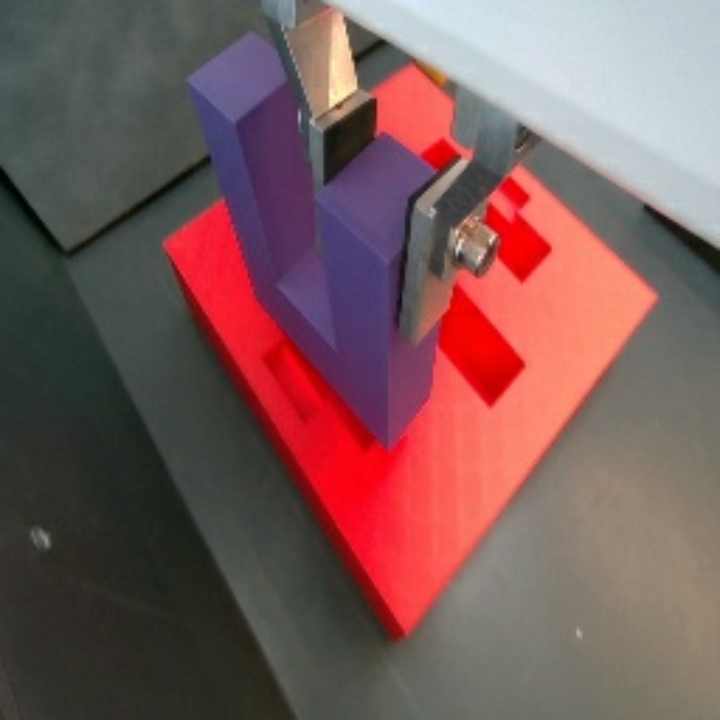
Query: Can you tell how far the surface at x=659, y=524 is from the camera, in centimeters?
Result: Roughly 28.1cm.
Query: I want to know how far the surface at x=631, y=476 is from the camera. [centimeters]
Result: 29.3cm or so.
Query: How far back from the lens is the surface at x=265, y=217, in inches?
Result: About 7.2in.
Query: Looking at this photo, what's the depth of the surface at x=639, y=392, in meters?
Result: 0.317m, roughly.
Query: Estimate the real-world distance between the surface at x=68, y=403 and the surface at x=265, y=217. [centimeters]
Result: About 13.9cm apart.
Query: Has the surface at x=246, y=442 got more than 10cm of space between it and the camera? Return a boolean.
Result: True
